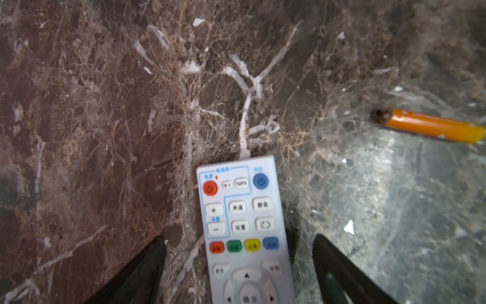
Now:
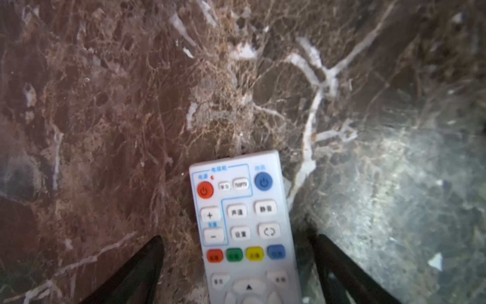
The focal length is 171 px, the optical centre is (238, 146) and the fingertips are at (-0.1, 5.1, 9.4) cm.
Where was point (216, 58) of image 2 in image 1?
[169, 73]
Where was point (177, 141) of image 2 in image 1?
[140, 142]
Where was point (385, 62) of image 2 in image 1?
[295, 70]
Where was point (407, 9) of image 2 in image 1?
[307, 31]
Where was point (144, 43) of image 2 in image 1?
[113, 64]
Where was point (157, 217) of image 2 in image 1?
[125, 210]
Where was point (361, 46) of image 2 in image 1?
[276, 59]
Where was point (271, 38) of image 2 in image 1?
[211, 55]
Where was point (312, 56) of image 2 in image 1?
[242, 68]
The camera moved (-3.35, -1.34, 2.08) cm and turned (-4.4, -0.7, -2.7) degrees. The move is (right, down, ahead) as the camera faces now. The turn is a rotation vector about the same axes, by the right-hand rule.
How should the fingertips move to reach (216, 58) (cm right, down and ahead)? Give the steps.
Same point in image 1: (169, 73)
Lens distortion: small
Without the rotation = (169, 73) rotated by (4.4, 0.7, 2.7) degrees = (173, 54)
Parallax in x = 173 − 216 = -43 px
Pixels from centre = 173 − 238 = -65 px
Depth = (focal length × move right − pixels from centre × move ahead) / parallax = (171 × (-3.35) − (-65) × 2.08) / (-43) = (-572.85 − (-135.2)) / (-43) = -437.65 / (-43) = 10.2 cm
Right of the camera ≈ -1.3 cm
Down from the camera ≈ -4.9 cm
From the fingertips = (right, down, depth) − fingertips = (-1.3, -4.9, 10.2) − (-0.1, 5.1, 9.4) = (-1.2, -10.0, 0.8) cm
Between the fingers? no
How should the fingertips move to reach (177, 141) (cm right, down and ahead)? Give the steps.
Same point in image 1: (140, 142)
Lens distortion: small
Without the rotation = (140, 142) rotated by (4.4, 0.7, 2.7) degrees = (143, 124)
Parallax in x = 143 − 177 = -34 px
Pixels from centre = 143 − 238 = -95 px
Depth = (focal length × move right − pixels from centre × move ahead) / parallax = (171 × (-3.35) − (-95) × 2.08) / (-34) = (-572.85 − (-197.6)) / (-34) = -375.25 / (-34) = 11.0 cm
Right of the camera = (x − centre x) × depth / focal length = (177 − 238) × 11.0 / 171 = -3.9 cm
Down from the camera = (y − centre y) × depth / focal length = (141 − 146) × 11.0 / 171 = -0.3 cm
From the fingertips = (right, down, depth) − fingertips = (-3.9, -0.3, 11.0) − (-0.1, 5.1, 9.4) = (-3.8, -5.4, 1.6) cm
Between the fingers? no
